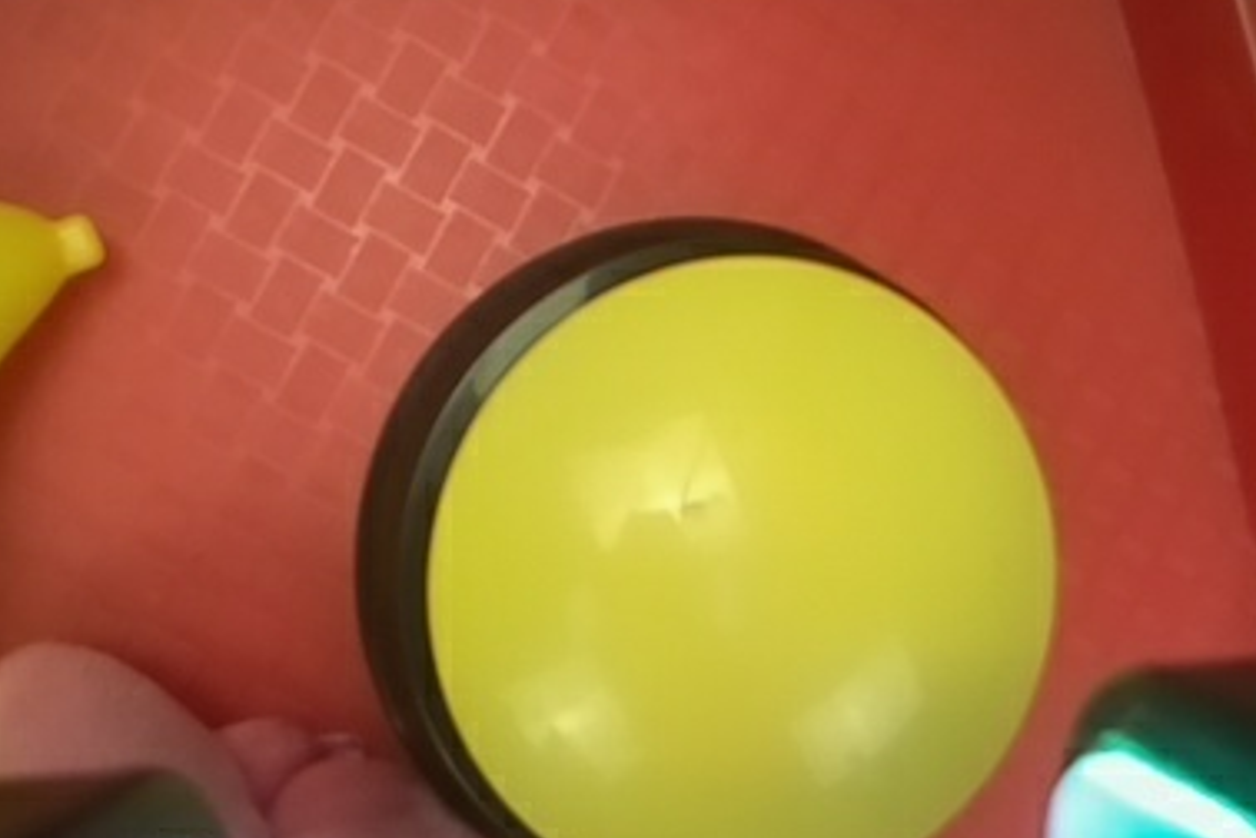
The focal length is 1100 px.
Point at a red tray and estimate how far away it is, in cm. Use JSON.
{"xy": [958, 21], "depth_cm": 15.5}
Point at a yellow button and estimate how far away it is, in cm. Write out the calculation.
Location: (742, 553)
Endpoints: (430, 581), (1054, 581)
Size in the image = 1054 - 430 = 624 px
Real size ≈ 6.9 cm
Depth = focal length * real size / size in the image = 1100 * 6.9 / 624 = 12.2 cm
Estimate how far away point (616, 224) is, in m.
0.148
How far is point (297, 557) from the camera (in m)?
0.142
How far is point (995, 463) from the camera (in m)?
0.122
